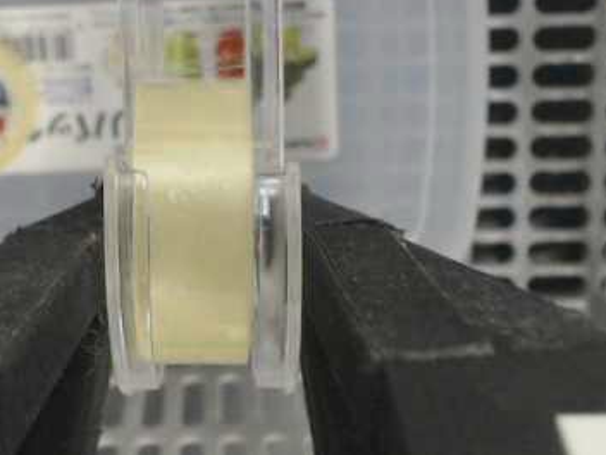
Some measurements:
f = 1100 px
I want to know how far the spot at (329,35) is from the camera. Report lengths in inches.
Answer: Its depth is about 13.6 in.
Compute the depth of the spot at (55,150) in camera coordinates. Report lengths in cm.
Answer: Somewhere near 34.7 cm.
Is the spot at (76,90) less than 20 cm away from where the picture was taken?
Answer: No.
